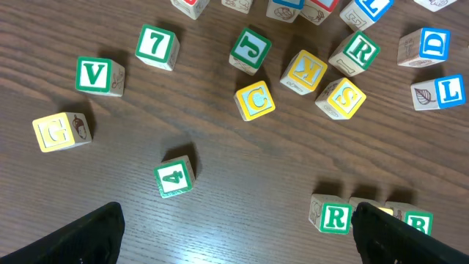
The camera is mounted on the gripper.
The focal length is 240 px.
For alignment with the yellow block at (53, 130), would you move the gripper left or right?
Left
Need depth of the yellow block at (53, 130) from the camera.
About 21.0 cm
